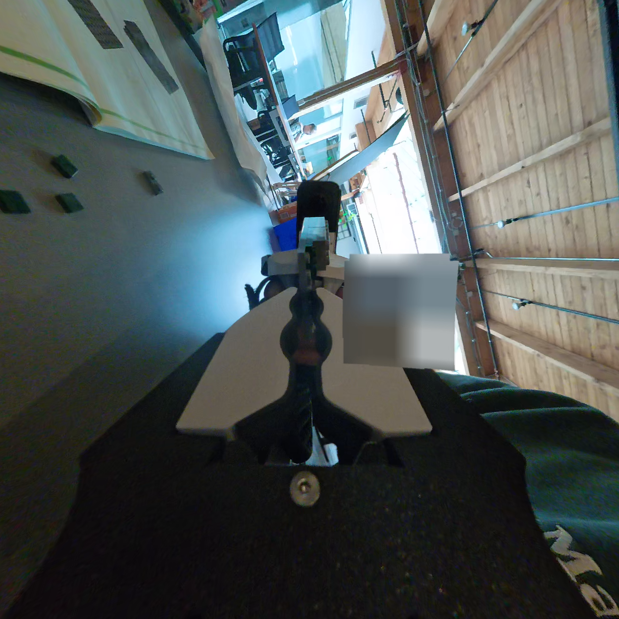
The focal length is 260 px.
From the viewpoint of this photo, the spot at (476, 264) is 4.56 metres away.
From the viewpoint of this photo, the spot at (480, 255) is 4.58 metres away.
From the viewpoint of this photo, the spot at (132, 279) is 0.15 metres away.
